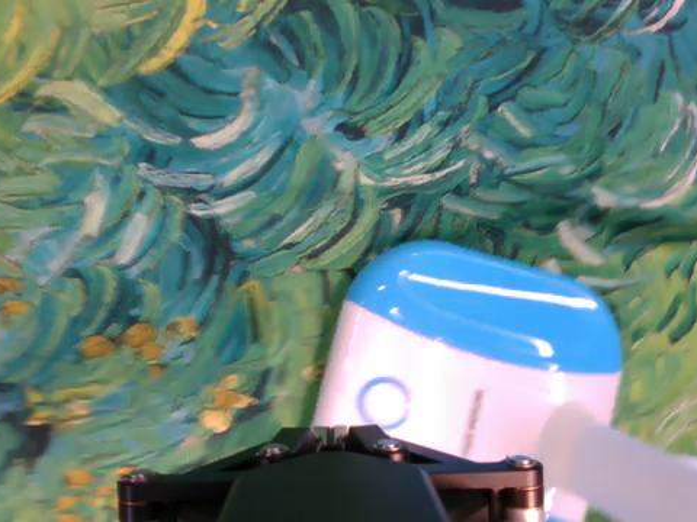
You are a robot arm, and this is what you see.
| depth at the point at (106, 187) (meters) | 0.32 |
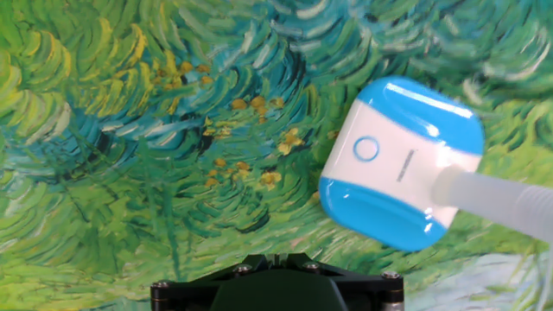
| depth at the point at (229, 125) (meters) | 0.42 |
